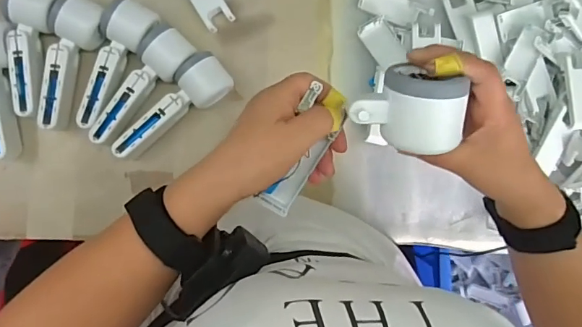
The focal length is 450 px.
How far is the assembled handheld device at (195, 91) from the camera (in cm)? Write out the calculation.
Opposite edges: (111, 151), (225, 69)
Real span: about 17.9 cm
Span in pixels = sqrt((225 - 111)^2 + (151 - 69)^2) = 140 px
Distance from the camera = focal length * real span / span in pixels = 450 * 17.9 / 140 = 57.5 cm
